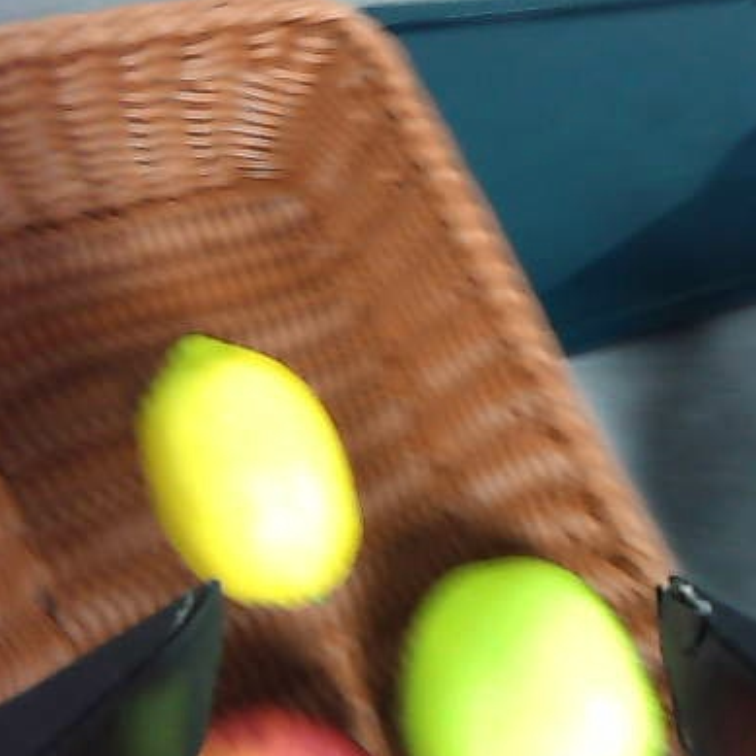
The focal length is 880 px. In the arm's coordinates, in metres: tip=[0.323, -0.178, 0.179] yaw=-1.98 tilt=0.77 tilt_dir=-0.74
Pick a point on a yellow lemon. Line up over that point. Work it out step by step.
Yellow lemon: pixel (249, 473)
Going straight down, the gripper lands at: (292, 692)
Offset right in the picture ≈ -0.022 m
Offset up in the picture ≈ 0.053 m
Picture right, in the arm's axes = (cos(yaw), sin(yaw)) = (cos(-1.98), sin(-1.98)) = (-0.398, -0.917)
Picture up, in the arm's axes = (-sin(yaw), cos(yaw)) = (0.917, -0.398)
Move = offset right × picture right + offset up × picture up = -0.022 × (-0.398, -0.917) + 0.053 × (0.917, -0.398) = (0.057, -0.001) m
New position = tip + move = (0.323, -0.178) + (0.057, -0.001) = (0.380, -0.179) m
Distance to move = √(0.057² + (-0.001)²) = 0.057 m
Lined up already (within 0.02 m)? 0.057 ≥ 0.02, so no
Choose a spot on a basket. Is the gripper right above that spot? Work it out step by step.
Basket: pixel (43, 276)
Going straight down, the gripper lands at: (292, 692)
Offset right in the picture ≈ -0.087 m
Offset up in the picture ≈ 0.129 m
Picture right, in the arm's axes = (cos(yaw), sin(yaw)) = (cos(-1.98), sin(-1.98)) = (-0.398, -0.917)
Picture up, in the arm's axes = (-sin(yaw), cos(yaw)) = (0.917, -0.398)
Move = offset right × picture right + offset up × picture up = -0.087 × (-0.398, -0.917) + 0.129 × (0.917, -0.398) = (0.153, 0.028) m
New position = tip + move = (0.323, -0.178) + (0.153, 0.028) = (0.476, -0.150) m
Distance to move = √(0.153² + 0.028²) = 0.156 m
Lined up (within 0.02 m)? 0.156 ≥ 0.02, so no
